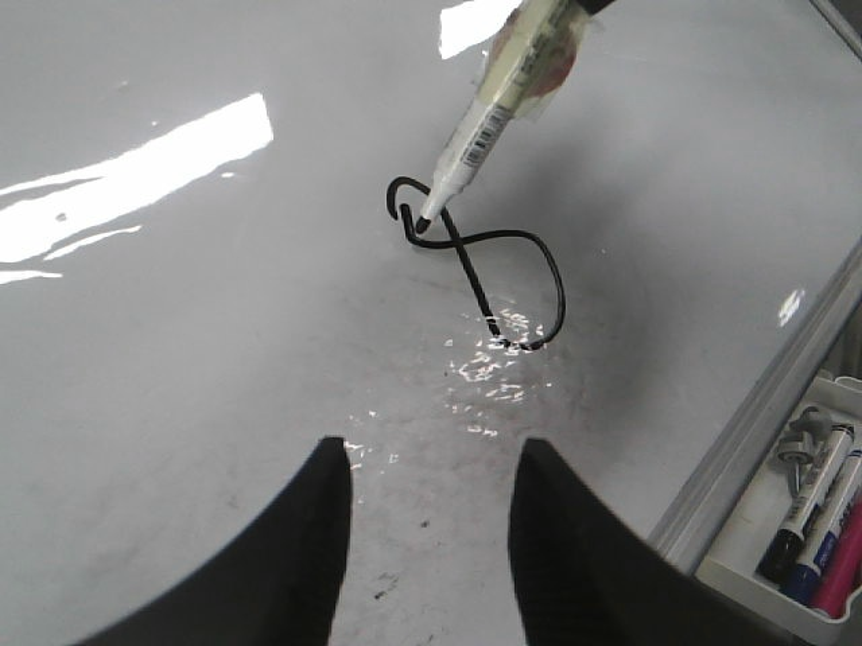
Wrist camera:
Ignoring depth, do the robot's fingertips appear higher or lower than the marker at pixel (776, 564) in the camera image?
In the camera image, the robot's fingertips appear higher than the marker at pixel (776, 564).
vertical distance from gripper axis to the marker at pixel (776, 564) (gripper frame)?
It's 22.8 centimeters down.
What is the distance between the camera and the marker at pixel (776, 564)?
Around 41.4 centimeters.
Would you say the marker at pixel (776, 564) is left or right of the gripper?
I'm going with right.
